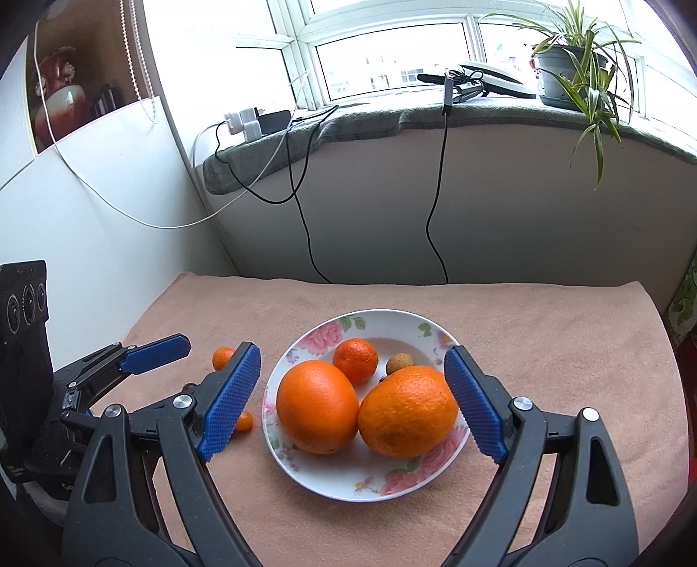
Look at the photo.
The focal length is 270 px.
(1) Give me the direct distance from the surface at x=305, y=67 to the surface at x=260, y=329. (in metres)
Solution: It's about 1.120 meters.
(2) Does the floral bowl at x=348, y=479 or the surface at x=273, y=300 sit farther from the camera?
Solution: The surface at x=273, y=300 sits farther back.
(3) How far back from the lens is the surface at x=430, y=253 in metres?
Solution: Estimated at 0.447 meters.
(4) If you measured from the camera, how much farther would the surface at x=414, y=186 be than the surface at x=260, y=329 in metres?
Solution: Close to 0.056 meters.
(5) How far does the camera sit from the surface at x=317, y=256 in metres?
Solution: Looks like 0.527 meters.
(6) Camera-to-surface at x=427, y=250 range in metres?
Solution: Roughly 0.445 meters from the viewpoint.
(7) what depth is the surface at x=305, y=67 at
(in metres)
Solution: That's 0.890 meters.
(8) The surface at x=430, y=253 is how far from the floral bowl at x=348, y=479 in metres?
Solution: Estimated: 0.375 meters.
